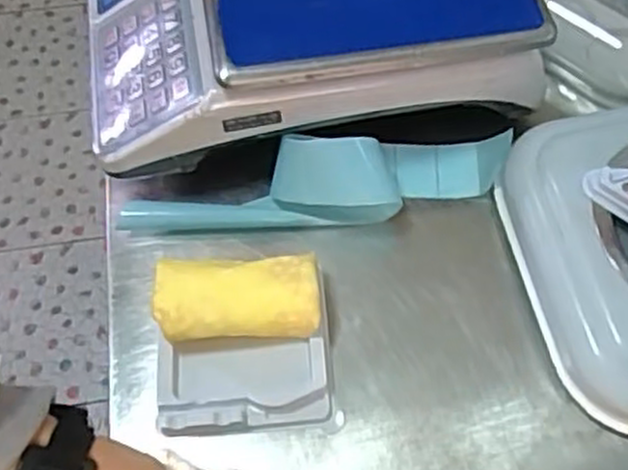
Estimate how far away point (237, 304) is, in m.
0.48
